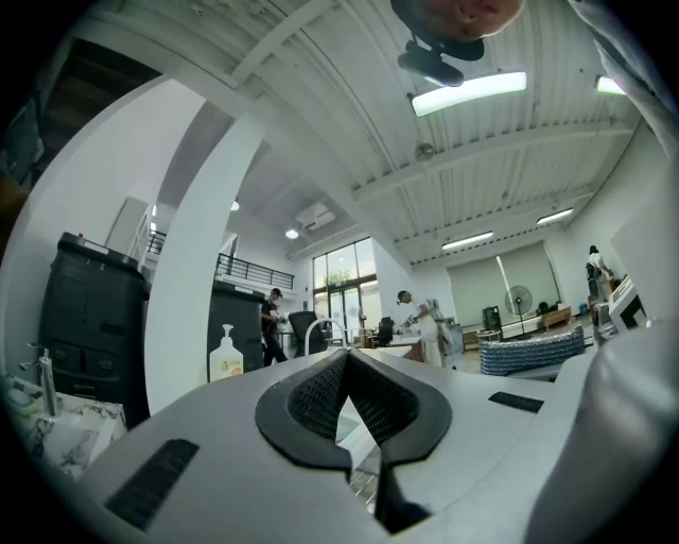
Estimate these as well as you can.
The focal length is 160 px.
[request] What's the depth to the point at (384, 322)? (Unit: cm) No need to be exact. Leave out the unit.
[reply] 455
[request] Say the depth of the point at (354, 128). (Unit: cm) No need to be exact. Leave out the unit.
[reply] 130
[request] Estimate how far from the lens the point at (395, 183) is. (Unit: cm) No need to be exact. Leave out the unit.
[reply] 183
[request] What distance is the point at (331, 372) from the camera at? (Unit: cm) No need to be exact. Leave out the unit.
[reply] 8
[request] How far off is the point at (395, 183) from the point at (380, 275)? (Unit: cm) No need to be exact. Leave out the unit.
[reply] 372
[request] Under 320 cm from the camera, the point at (380, 275)?
[reply] No.
